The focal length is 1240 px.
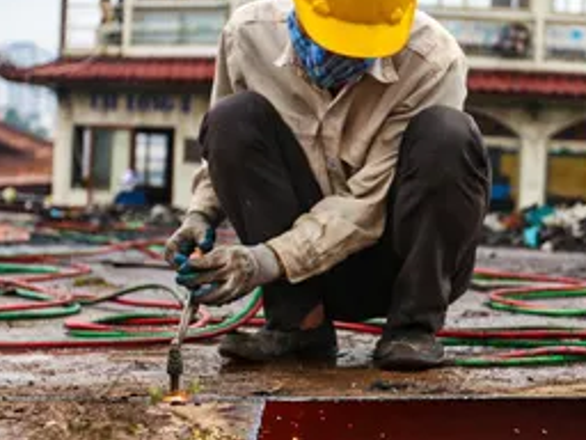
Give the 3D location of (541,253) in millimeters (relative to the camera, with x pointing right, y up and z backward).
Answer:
(2556, -342, -12622)

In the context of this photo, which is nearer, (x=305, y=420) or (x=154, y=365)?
(x=305, y=420)

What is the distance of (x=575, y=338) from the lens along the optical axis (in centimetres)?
426

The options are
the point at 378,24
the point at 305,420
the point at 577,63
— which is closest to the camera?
the point at 305,420

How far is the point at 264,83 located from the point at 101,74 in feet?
51.1

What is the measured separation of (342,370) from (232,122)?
775 millimetres

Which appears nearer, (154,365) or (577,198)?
(154,365)

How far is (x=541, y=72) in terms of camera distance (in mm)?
18260

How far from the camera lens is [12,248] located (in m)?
10.3

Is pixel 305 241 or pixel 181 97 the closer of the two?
pixel 305 241

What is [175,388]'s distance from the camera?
10.0 ft

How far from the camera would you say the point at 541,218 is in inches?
601

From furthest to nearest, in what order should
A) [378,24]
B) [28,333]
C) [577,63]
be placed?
[577,63] → [28,333] → [378,24]

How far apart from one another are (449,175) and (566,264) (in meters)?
7.16

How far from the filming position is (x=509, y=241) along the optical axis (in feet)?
47.7

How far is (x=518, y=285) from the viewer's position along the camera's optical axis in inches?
292

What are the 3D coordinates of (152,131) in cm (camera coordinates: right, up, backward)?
(-216, 136, -1929)

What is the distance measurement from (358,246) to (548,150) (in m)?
15.5

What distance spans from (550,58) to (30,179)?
13945mm

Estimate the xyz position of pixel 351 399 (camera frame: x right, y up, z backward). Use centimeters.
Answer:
(13, -41, -282)

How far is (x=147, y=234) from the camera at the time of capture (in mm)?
13986

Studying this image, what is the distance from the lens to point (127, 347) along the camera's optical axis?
166 inches

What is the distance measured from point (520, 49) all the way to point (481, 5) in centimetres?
92
